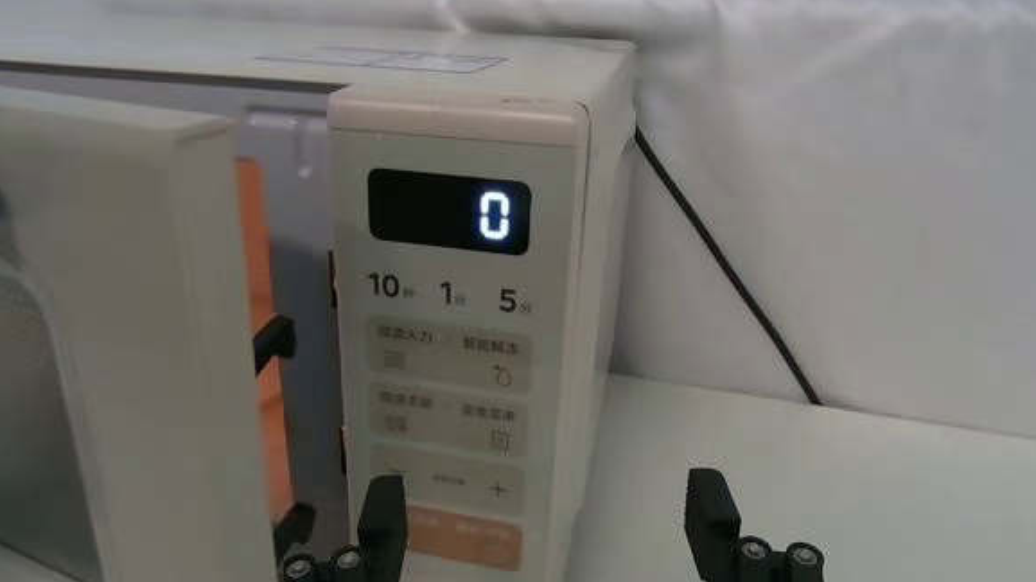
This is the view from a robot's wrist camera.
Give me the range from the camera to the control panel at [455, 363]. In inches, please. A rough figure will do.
9 inches.
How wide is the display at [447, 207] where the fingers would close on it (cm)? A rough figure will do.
2 centimeters.
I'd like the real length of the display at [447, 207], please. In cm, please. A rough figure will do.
5 centimeters.
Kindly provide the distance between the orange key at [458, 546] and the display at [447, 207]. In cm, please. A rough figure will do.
13 centimeters.
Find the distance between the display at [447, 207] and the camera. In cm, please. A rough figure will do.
22 centimeters.
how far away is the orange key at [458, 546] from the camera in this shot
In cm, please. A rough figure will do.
27 centimeters.
